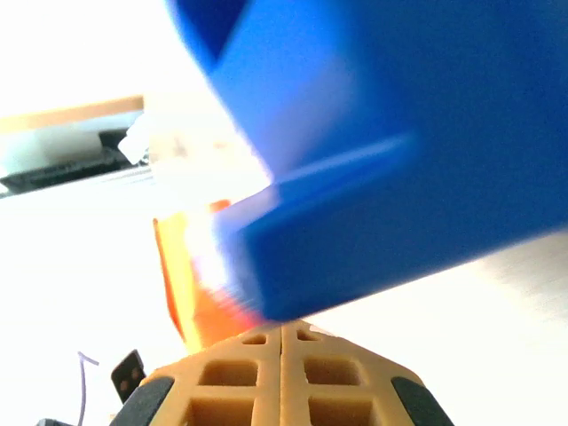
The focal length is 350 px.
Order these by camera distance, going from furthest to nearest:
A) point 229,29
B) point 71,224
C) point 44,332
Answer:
point 71,224 > point 44,332 > point 229,29

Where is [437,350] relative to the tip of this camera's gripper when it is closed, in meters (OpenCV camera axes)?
(0.052, 0.014, 0.024)

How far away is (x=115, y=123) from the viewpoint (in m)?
2.88

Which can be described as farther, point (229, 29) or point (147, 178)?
point (147, 178)

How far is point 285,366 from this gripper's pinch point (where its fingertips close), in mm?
26

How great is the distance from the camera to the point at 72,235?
0.82 m

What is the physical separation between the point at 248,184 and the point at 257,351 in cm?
17.9

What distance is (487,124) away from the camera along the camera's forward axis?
47mm

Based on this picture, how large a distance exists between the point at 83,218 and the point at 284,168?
0.90 metres

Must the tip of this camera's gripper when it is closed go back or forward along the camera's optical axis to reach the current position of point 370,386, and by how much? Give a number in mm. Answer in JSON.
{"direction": "back", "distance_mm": 33}

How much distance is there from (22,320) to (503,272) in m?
0.94

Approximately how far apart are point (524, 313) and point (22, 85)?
27.95 inches

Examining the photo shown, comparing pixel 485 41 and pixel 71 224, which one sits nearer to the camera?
pixel 485 41

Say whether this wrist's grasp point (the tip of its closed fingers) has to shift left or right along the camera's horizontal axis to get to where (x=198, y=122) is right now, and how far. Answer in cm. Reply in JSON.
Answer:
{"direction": "left", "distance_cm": 7.8}

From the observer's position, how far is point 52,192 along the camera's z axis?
2.714 ft

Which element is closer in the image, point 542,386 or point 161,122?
point 542,386

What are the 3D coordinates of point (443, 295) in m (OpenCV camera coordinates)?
(0.050, 0.026, 0.108)

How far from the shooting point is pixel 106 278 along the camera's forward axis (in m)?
0.83

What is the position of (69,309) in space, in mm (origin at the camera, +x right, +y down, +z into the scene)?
(-482, 224, 788)

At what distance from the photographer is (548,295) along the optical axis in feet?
0.26

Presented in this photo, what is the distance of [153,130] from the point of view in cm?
62.4

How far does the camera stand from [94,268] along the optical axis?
2.700 ft

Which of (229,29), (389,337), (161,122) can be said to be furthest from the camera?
(161,122)

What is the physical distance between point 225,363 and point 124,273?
0.86 meters

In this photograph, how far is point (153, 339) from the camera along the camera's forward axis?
2.720ft

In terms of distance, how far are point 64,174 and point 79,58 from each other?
3.81m

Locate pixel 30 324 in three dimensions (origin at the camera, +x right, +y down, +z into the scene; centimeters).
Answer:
(-54.9, 24.8, 75.6)
